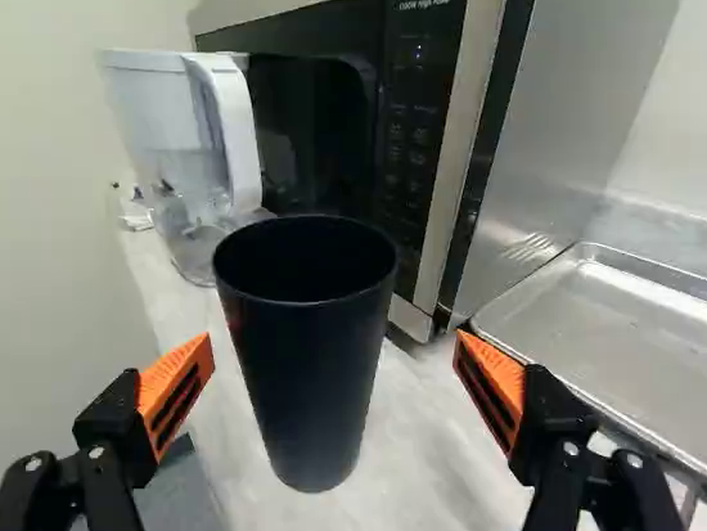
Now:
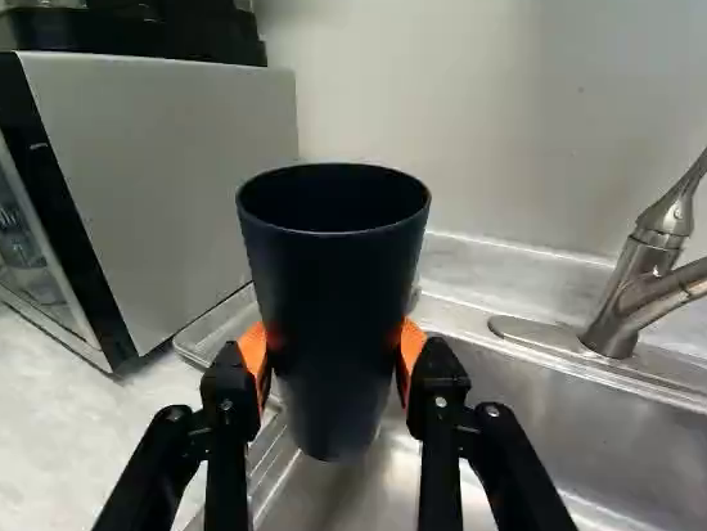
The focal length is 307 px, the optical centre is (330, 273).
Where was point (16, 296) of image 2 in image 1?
hidden
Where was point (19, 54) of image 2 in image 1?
out of view
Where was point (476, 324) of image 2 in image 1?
out of view
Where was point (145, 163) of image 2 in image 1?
[563, 86]
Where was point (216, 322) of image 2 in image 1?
[504, 310]
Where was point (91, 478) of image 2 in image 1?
[427, 471]
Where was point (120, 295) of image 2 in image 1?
[472, 255]
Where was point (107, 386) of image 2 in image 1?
[396, 353]
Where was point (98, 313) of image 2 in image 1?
[449, 271]
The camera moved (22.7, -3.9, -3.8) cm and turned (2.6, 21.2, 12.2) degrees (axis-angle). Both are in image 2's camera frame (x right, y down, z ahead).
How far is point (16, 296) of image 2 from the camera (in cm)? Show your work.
In image 1: hidden, so can't triangulate
Estimated depth ≈ 40.2 cm
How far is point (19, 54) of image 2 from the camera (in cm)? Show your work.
In image 1: out of view, so can't triangulate
Estimated depth ≈ 20.1 cm
